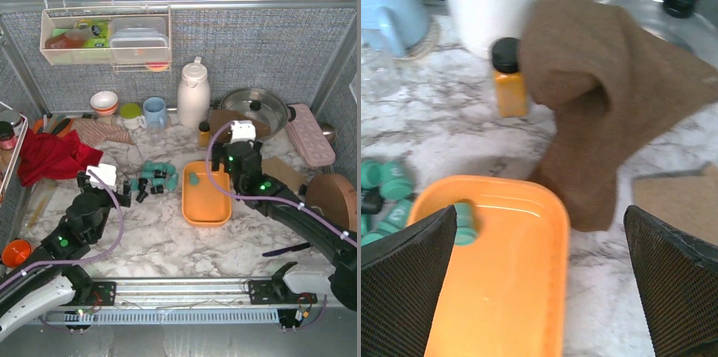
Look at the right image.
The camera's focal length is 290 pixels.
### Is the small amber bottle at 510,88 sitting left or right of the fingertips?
left

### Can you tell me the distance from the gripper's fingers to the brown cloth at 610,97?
roughly 15.6 centimetres

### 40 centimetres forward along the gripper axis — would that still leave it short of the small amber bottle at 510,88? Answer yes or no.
no

